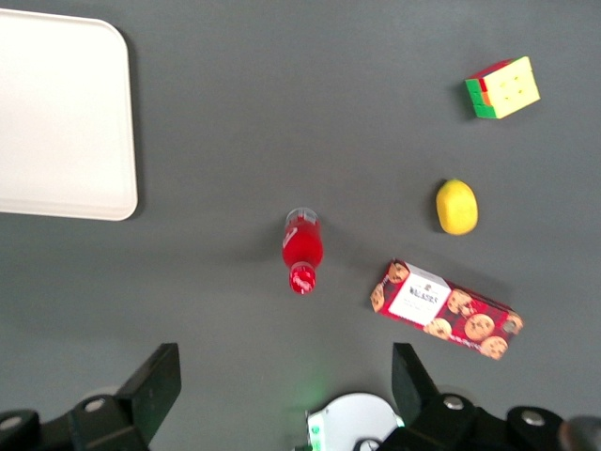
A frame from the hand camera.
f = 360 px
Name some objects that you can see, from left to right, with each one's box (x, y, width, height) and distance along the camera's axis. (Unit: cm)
- white tray: [0, 8, 137, 213], 51.1 cm
- red soda bottle: [283, 208, 40, 86], 43.7 cm
- red cookie box: [370, 259, 153, 101], 57.4 cm
- yellow lemon: [436, 179, 42, 56], 51.0 cm
- Rubik's cube: [466, 56, 74, 62], 45.1 cm

